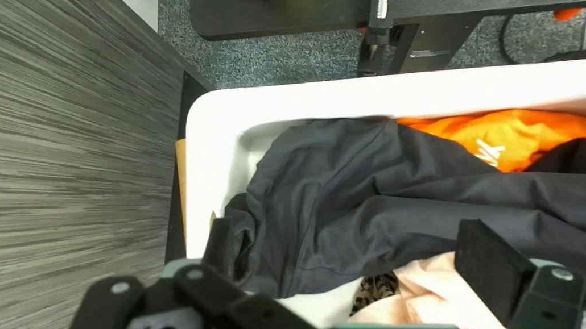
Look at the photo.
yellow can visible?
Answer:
No
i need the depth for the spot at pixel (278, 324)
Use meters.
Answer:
~0.086 metres
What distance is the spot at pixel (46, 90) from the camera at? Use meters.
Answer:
~0.502 metres
